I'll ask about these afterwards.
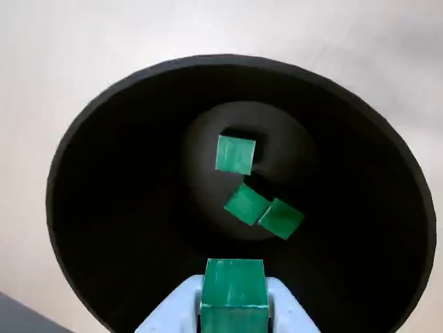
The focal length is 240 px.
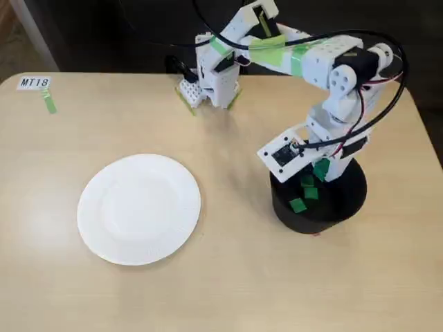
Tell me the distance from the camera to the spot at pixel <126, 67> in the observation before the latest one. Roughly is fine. 15 centimeters
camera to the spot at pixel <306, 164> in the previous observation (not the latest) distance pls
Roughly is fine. 16 centimeters
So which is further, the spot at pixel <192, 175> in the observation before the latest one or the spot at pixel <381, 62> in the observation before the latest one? the spot at pixel <192, 175> in the observation before the latest one
